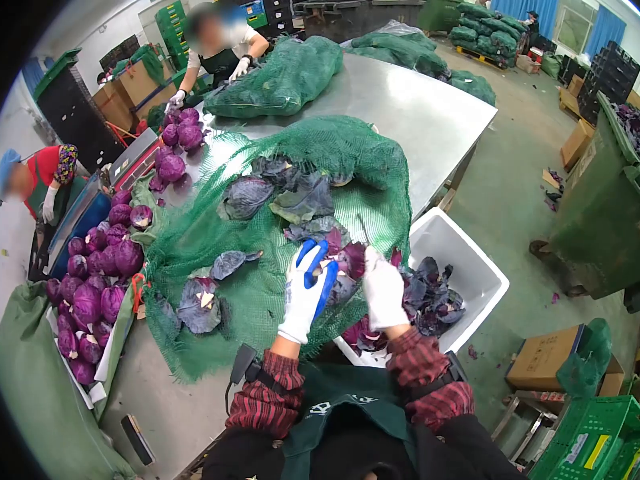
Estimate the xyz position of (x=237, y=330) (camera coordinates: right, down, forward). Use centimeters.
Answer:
(-18.6, 19.5, 49.4)

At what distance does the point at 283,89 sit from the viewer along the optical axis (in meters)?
0.78

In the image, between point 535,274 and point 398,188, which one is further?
point 535,274

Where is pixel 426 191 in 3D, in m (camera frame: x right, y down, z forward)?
(0.290, -0.137, 0.621)

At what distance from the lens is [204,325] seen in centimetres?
51.6

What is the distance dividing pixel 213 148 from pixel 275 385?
2.965 ft

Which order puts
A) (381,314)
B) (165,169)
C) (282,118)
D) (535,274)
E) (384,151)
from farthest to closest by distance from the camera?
(535,274) → (282,118) → (165,169) → (384,151) → (381,314)

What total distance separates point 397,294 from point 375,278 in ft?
0.17

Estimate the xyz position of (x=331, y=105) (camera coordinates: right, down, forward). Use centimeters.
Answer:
(3.3, -55.3, 90.3)

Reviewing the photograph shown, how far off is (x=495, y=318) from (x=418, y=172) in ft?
3.60

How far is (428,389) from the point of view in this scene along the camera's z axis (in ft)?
1.00

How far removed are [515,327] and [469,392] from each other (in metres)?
1.25

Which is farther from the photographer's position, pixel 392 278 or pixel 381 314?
pixel 392 278

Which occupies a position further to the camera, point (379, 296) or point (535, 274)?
point (535, 274)

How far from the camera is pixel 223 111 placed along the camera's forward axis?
90.4cm

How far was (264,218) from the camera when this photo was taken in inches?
22.01

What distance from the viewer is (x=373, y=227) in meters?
0.59

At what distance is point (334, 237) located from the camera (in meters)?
0.51

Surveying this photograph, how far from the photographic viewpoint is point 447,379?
12.06 inches

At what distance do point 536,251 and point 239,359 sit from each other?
1.81 metres

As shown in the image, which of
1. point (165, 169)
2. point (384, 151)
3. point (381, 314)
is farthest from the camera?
point (165, 169)

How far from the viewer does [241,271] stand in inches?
23.12

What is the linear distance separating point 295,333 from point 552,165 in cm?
291.1
